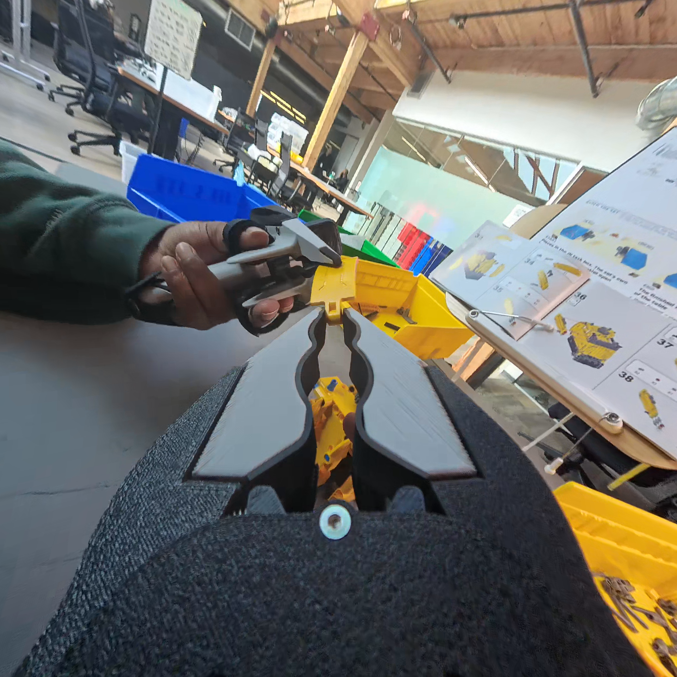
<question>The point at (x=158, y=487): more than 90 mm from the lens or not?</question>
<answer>no</answer>
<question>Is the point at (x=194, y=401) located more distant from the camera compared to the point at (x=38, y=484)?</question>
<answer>yes</answer>
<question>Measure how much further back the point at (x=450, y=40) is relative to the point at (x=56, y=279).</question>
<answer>4052 mm.</answer>
